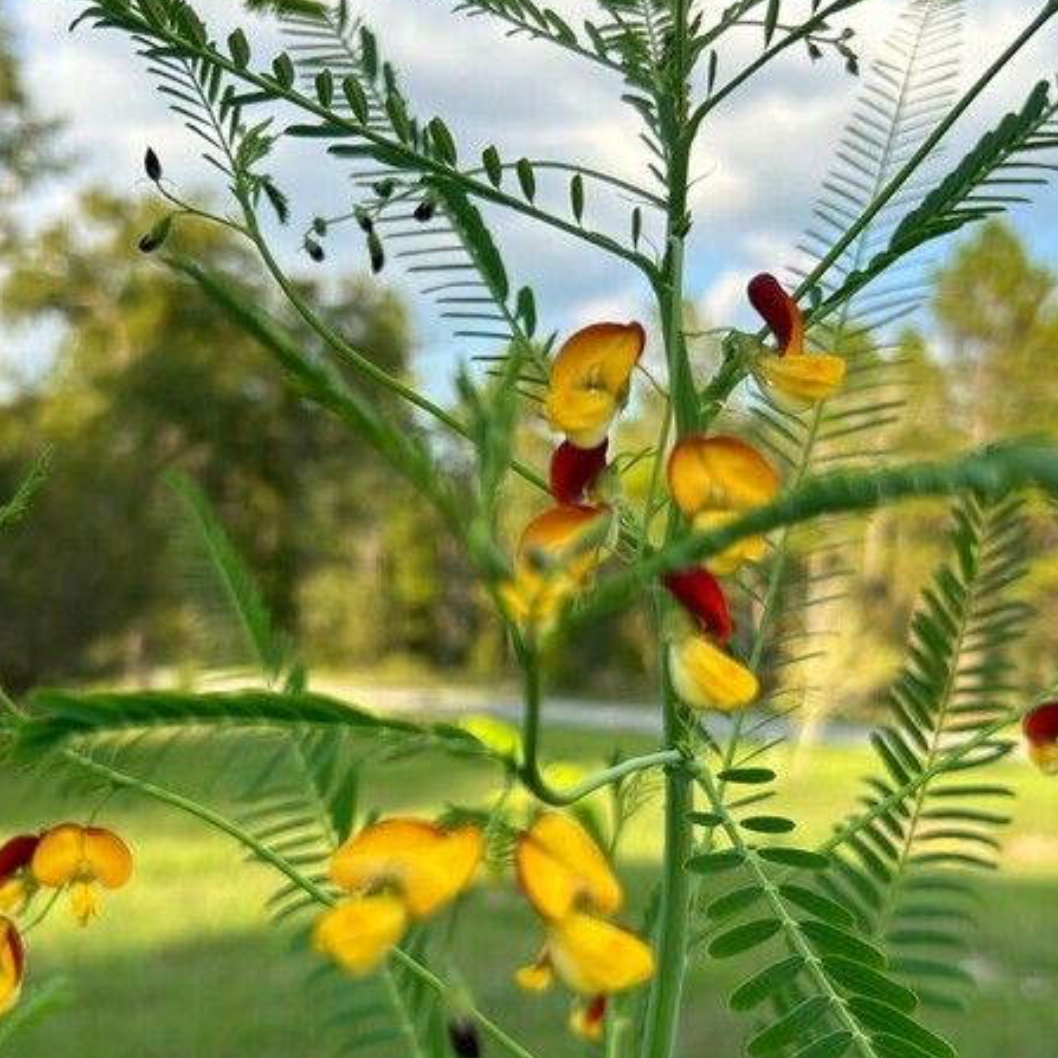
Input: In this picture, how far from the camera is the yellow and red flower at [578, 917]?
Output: 23.5 cm
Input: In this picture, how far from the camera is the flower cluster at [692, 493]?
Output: 25.2 cm
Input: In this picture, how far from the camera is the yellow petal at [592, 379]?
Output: 27.3 cm
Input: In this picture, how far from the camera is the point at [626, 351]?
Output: 27.1 cm
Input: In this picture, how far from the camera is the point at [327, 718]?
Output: 22.1 cm
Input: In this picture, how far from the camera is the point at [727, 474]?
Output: 25.3 cm
